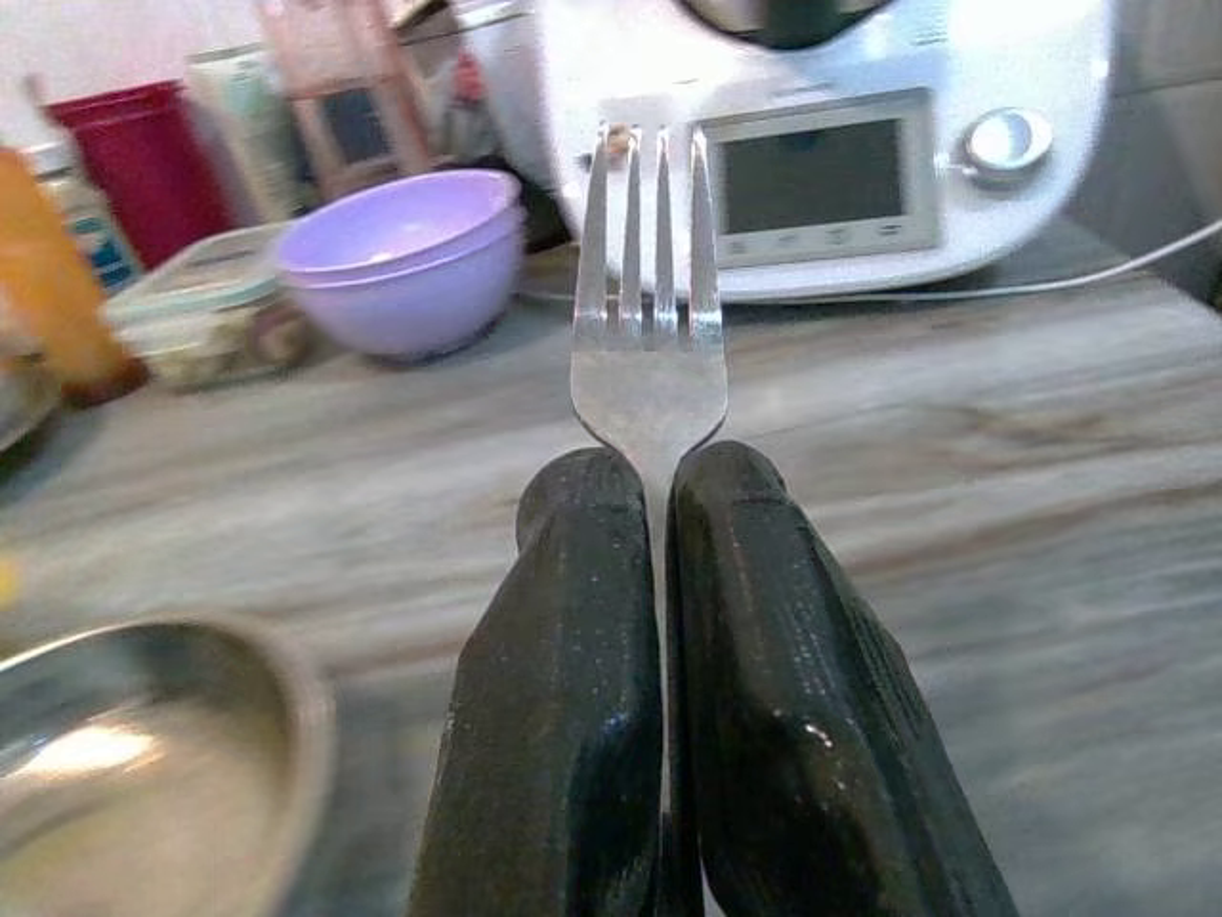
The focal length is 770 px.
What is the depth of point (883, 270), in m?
0.39
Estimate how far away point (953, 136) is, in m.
0.38
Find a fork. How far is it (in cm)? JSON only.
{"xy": [646, 373], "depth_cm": 11.7}
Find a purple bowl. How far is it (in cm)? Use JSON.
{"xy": [392, 228], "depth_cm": 49.8}
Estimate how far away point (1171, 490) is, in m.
0.26
